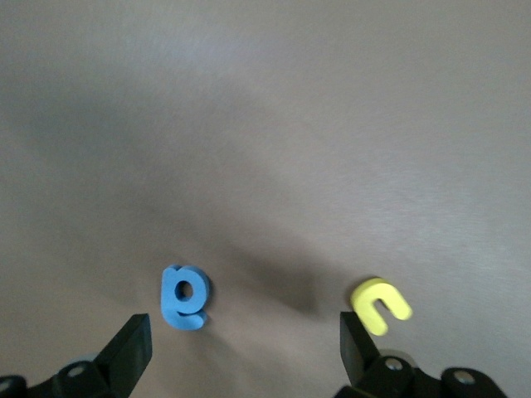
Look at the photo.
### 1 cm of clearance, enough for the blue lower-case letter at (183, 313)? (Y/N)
N.

